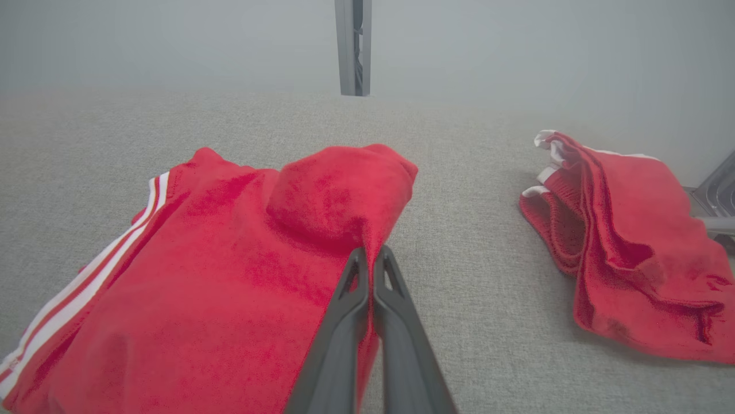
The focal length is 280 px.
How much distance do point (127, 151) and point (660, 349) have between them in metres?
0.45

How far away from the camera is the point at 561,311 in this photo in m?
0.18

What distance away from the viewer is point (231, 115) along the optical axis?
13.22 inches

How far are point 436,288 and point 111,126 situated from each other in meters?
0.40

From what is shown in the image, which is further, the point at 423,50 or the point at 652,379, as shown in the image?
the point at 423,50

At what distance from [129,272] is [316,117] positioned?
0.25 meters

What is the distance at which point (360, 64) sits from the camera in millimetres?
639

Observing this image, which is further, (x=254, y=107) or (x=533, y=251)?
(x=254, y=107)

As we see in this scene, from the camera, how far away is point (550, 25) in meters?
0.54

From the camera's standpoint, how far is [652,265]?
0.14 m

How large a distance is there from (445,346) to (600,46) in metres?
0.72

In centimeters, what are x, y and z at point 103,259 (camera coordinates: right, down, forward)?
(-16.6, 2.0, 17.4)

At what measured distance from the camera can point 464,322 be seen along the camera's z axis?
172mm

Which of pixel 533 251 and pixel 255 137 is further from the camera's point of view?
pixel 255 137

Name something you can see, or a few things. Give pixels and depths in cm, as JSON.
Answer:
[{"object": "red cloth", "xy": [230, 259], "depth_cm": 15.9}]

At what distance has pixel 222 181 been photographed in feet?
0.62

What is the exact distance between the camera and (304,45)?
2.008ft

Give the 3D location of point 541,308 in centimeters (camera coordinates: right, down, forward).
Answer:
(11.3, 5.2, 17.9)
